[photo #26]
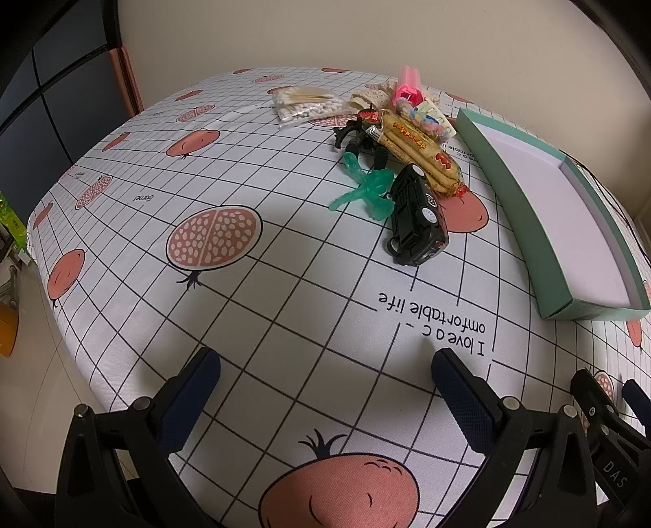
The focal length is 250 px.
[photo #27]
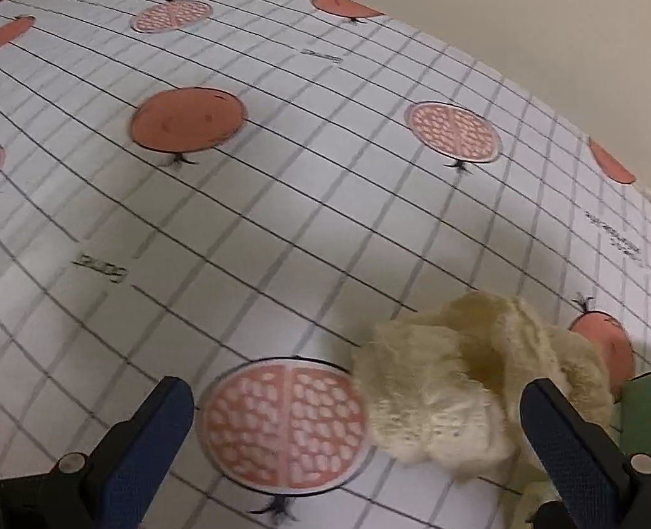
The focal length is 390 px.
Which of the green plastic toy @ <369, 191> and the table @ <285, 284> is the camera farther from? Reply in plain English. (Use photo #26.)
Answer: The farther one is the green plastic toy.
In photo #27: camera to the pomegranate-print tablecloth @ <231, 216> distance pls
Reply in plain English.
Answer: I'd estimate 186 millimetres.
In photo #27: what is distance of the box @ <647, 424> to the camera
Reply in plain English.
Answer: 146 millimetres from the camera.
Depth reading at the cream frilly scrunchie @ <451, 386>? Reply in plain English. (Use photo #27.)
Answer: The camera is 123 millimetres from the cream frilly scrunchie @ <451, 386>.
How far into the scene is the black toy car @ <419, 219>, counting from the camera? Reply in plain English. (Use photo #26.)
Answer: 120 millimetres or so.
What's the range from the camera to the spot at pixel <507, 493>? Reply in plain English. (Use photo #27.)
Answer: It's about 144 millimetres away.
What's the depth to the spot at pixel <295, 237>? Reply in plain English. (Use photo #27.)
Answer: The camera is 187 millimetres from the spot at pixel <295, 237>.
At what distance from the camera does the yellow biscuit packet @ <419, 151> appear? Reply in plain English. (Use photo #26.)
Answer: It's about 155 millimetres away.
